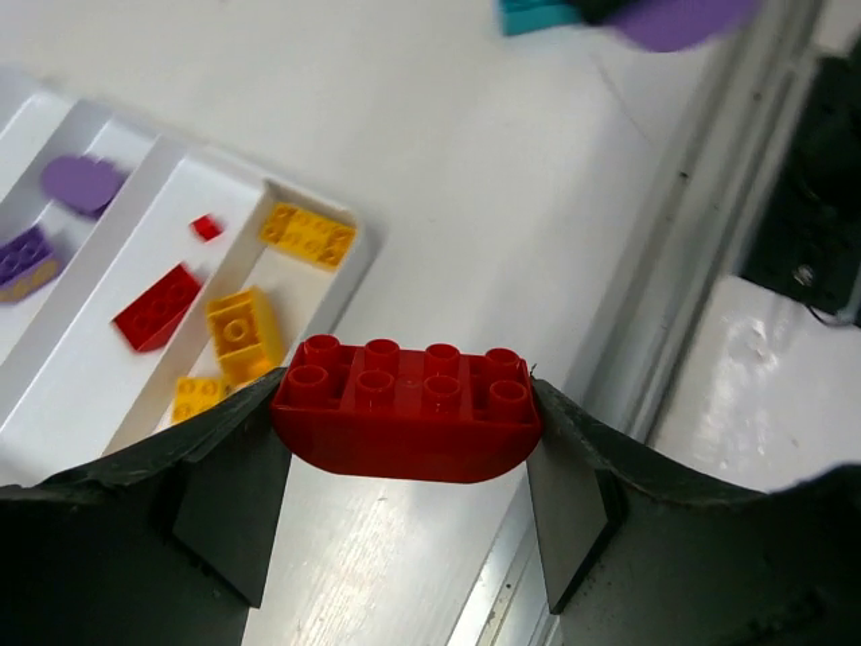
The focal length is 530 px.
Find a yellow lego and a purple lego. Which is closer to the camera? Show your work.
Yellow lego: pixel (240, 319), depth: about 34.4 cm
Purple lego: pixel (28, 259), depth: about 38.4 cm
Comparison: 34.4 < 38.4
Closer: yellow lego
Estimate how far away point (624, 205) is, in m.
0.390
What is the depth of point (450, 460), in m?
0.127
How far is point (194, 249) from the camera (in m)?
0.396
